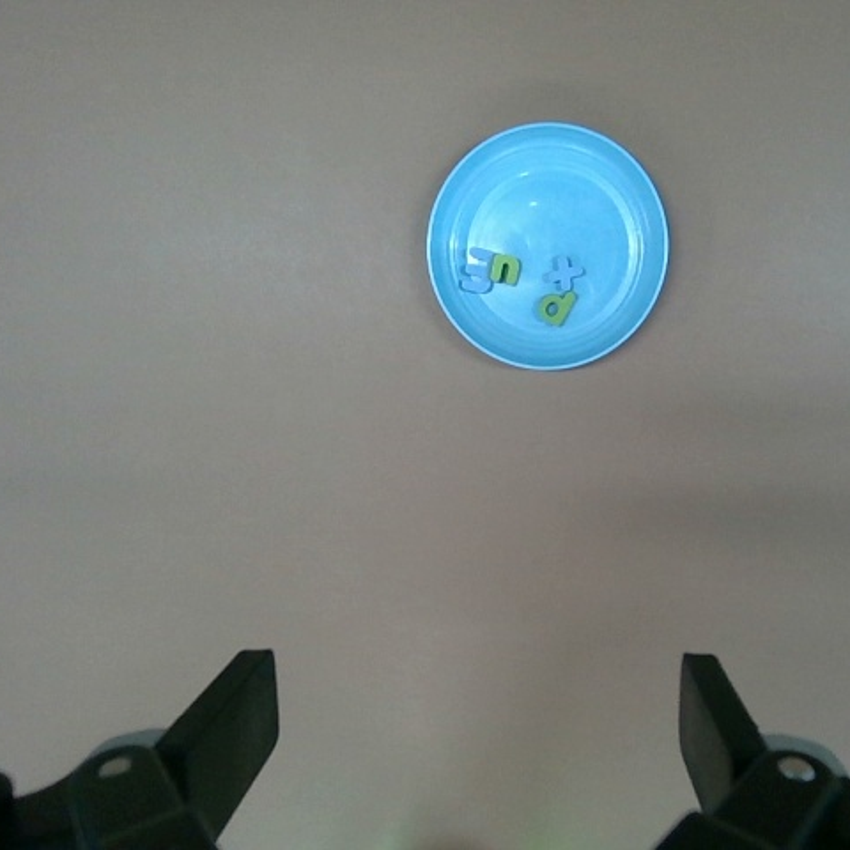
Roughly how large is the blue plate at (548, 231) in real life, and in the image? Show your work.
Real span ≈ 19.8 cm
Edges: (548, 124), (548, 369)
Apparent span = 369 − 124 = 245 px
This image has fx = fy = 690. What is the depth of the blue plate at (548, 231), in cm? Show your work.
Distance = focal length × real span / apparent span = 690 × 19.8 / 245 = 55.8 cm
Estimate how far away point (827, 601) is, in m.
0.63
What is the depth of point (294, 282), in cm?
59.7
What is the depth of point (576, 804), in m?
0.67
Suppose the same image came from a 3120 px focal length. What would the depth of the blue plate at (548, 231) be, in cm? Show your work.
Distance = focal length × real span / apparent span = 3120 × 19.8 / 245 = 252.1 cm
